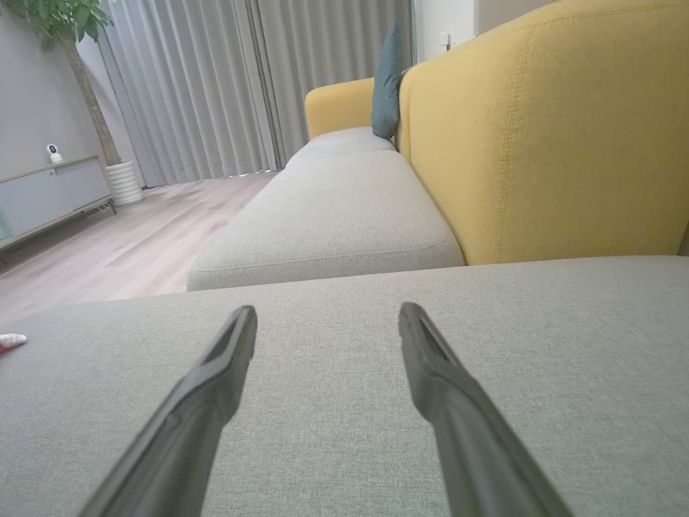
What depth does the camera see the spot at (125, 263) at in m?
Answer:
1.80 metres
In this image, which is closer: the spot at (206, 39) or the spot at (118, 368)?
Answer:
the spot at (118, 368)
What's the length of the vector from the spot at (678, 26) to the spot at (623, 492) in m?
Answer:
0.57 metres
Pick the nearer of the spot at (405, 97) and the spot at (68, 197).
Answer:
the spot at (405, 97)
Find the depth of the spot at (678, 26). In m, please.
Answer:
0.46 metres
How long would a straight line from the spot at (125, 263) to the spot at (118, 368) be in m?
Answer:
1.71 metres
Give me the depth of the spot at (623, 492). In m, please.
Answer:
0.20 metres
